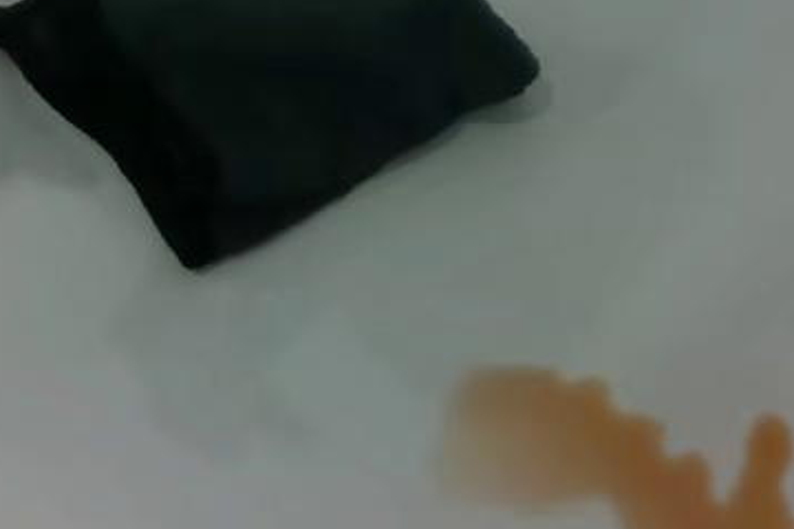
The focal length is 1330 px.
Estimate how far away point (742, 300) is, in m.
0.294
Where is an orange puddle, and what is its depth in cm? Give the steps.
Location: (537, 441)
Opposite edges: (444, 439), (790, 510)
Apparent size = sqrt((790 - 444)^2 + (510 - 439)^2) = 353 px
Physical size: about 7.1 cm
Depth = focal length * physical size / apparent size = 1330 * 7.1 / 353 = 26.8 cm
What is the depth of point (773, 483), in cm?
27.1
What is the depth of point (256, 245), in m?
0.314
